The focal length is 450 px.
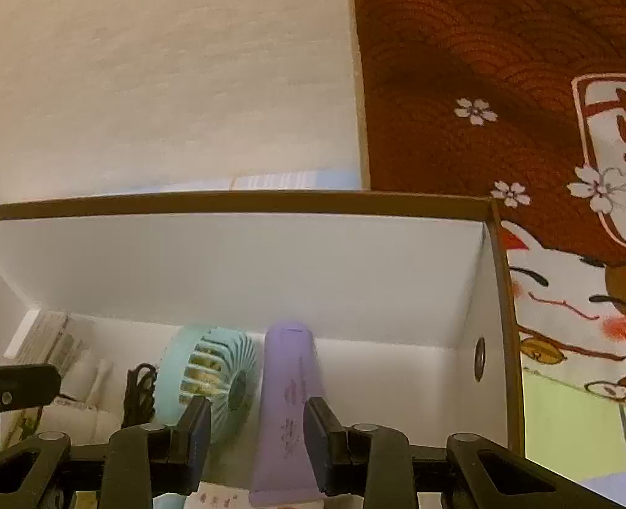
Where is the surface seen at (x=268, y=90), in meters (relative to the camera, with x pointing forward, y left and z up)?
(0.363, 0.034, 0.136)

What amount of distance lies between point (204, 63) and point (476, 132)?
250 mm

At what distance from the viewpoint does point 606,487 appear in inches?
7.71

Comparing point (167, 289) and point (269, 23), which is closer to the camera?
point (167, 289)

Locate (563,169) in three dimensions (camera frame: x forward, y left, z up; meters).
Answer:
(0.168, -0.104, 0.037)

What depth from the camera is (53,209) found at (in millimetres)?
235

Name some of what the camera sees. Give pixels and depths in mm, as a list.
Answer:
- purple tube (287, 407): 216 mm

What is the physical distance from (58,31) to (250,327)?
0.30 meters

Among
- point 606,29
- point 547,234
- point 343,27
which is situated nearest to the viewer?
point 606,29

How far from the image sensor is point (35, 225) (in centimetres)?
24.5

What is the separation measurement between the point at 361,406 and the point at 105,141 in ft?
1.09

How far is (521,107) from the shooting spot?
161 millimetres

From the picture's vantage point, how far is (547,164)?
17.1 centimetres

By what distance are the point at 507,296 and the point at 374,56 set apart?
108 millimetres

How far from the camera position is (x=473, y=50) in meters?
0.15

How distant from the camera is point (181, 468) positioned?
8.7 cm

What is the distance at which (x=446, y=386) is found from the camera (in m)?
0.25

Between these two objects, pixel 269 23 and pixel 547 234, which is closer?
pixel 547 234
